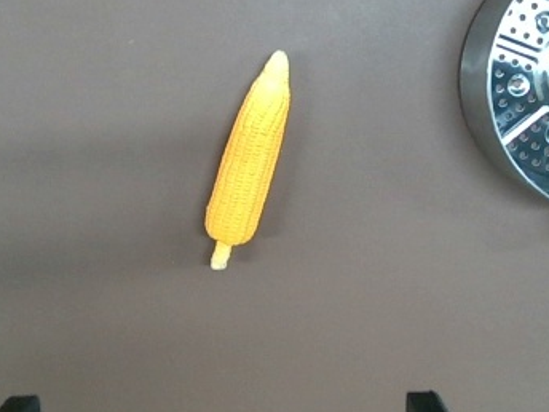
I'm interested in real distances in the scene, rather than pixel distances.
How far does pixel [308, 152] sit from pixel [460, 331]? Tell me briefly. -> I get 0.242 meters.
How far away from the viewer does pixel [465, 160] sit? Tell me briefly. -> Looks like 0.593 meters.
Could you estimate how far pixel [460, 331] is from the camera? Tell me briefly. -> 0.636 meters or so.
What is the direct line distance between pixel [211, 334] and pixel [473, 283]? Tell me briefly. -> About 0.269 meters apart.
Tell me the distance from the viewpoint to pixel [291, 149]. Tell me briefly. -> 0.590 meters or so.
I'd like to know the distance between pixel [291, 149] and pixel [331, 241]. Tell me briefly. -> It comes to 0.100 meters.
